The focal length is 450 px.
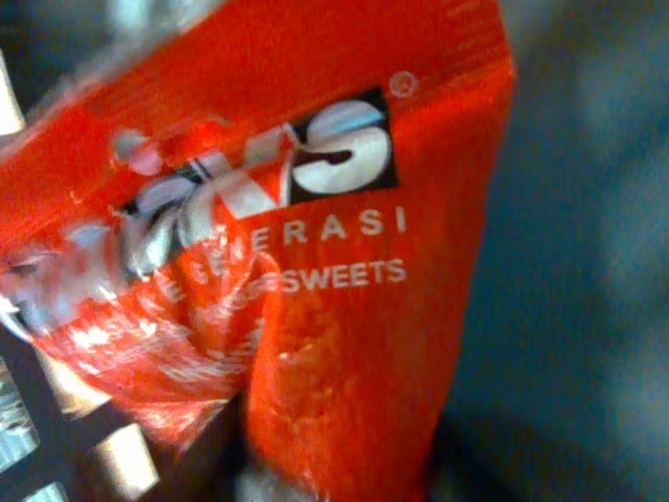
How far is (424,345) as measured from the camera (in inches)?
2.62

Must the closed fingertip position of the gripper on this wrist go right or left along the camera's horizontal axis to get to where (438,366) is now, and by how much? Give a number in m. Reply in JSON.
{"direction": "right", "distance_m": 0.017}

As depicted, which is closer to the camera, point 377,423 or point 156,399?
point 377,423

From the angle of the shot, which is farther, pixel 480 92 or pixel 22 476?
pixel 22 476

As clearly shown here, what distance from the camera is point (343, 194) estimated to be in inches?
2.59

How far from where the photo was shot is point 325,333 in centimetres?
6.4

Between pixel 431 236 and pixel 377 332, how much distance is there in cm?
1.6

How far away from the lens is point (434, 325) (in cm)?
6.7

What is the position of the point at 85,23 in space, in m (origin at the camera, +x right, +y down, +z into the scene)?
(-0.057, -0.052, 0.103)

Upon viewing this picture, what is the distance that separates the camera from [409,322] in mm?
66

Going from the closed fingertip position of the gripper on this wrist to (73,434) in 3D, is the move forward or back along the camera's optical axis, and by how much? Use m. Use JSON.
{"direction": "forward", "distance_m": 0.018}

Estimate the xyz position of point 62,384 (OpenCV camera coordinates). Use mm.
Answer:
(-67, 33, 111)

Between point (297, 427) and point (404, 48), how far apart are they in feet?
0.19

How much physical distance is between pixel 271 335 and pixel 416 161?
0.03 m

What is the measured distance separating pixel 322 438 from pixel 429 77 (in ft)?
0.18

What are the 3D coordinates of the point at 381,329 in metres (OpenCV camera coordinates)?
(0.007, 0.011, 0.065)

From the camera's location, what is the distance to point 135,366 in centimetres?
8.2

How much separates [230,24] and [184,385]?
62 millimetres

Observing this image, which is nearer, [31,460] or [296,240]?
[296,240]

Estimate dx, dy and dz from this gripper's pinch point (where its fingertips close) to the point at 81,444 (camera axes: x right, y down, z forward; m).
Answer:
(-0.063, 0.016, 0.019)

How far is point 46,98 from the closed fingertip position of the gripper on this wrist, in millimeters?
97

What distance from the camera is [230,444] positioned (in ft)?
0.24

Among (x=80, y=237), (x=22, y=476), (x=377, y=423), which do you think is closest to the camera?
(x=377, y=423)

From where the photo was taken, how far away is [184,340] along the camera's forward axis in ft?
0.25

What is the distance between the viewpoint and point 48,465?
10.9cm

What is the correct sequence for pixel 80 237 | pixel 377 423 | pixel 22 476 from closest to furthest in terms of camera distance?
pixel 377 423 → pixel 80 237 → pixel 22 476
